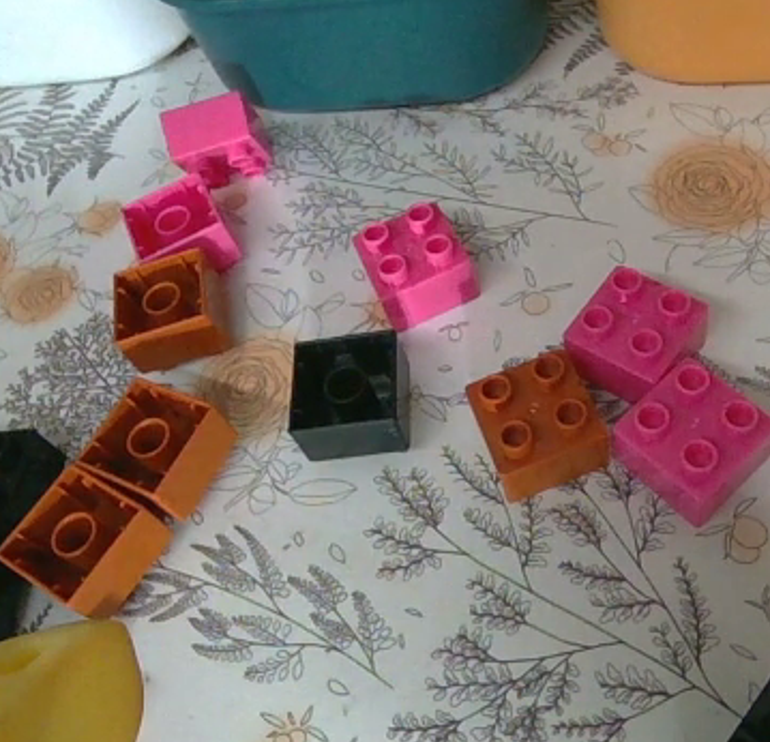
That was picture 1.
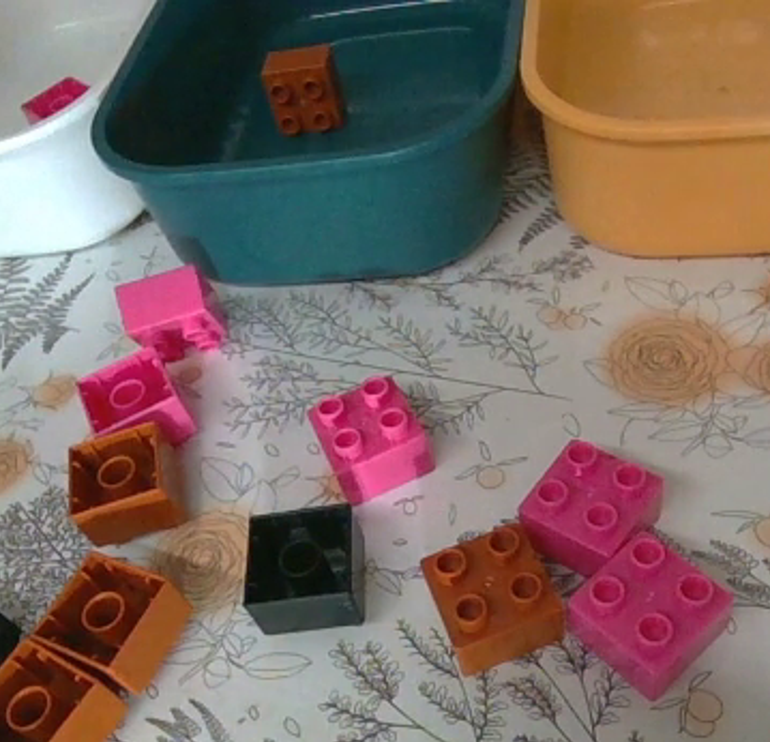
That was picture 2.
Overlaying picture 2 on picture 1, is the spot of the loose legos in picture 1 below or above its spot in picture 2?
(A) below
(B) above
(B) above
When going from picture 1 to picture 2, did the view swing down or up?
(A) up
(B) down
(A) up
